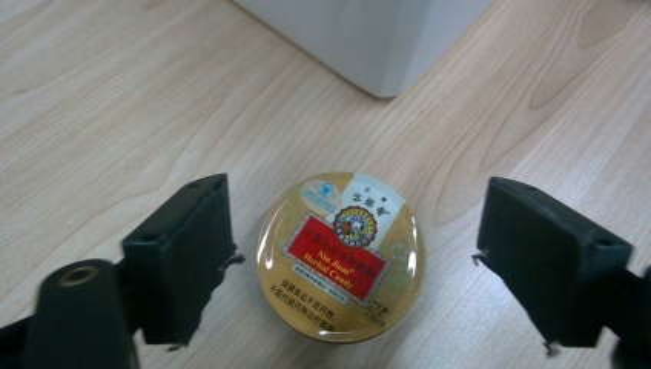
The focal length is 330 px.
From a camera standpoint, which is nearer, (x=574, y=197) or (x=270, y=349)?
(x=270, y=349)

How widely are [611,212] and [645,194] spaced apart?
0.071ft

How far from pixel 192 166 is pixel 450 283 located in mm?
141

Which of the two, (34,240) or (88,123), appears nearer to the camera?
(34,240)

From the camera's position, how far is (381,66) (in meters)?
0.158

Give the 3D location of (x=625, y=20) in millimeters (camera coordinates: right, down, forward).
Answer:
(185, -101, 205)

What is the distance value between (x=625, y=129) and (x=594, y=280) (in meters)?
0.165

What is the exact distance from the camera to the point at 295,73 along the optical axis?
0.195 m

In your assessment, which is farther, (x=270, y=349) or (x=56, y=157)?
(x=56, y=157)

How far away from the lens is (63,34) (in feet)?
0.687

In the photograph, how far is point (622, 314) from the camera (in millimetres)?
64

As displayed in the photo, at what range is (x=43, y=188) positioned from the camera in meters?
0.174

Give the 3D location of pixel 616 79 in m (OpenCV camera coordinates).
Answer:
(0.167, -0.061, 0.191)

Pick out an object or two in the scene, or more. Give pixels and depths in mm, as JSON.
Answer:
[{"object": "round gold candy tin", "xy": [341, 255], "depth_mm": 136}]

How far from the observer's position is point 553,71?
19.3 centimetres

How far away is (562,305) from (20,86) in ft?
0.906

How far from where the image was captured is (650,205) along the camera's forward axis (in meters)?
0.165

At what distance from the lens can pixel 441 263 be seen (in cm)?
15.7
